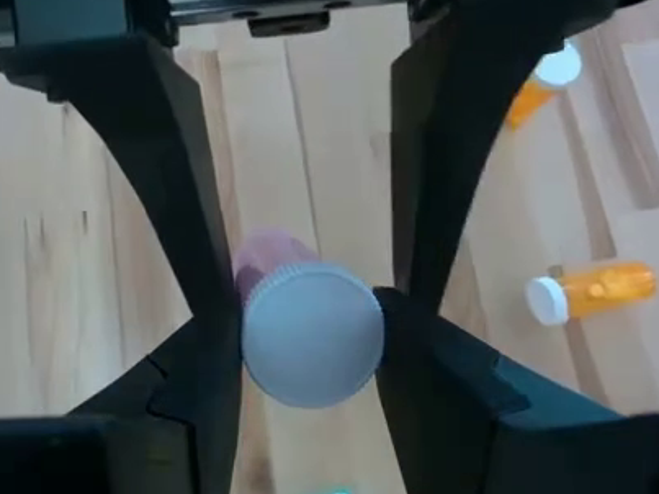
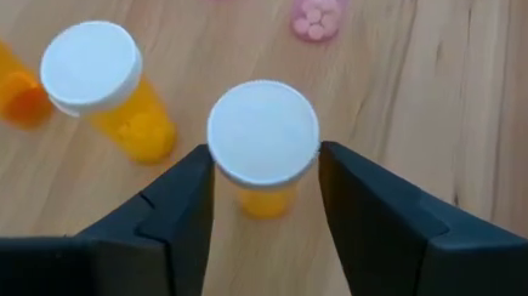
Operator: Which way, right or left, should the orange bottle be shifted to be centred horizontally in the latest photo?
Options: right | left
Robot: right
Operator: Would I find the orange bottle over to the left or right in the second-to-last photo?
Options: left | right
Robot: right
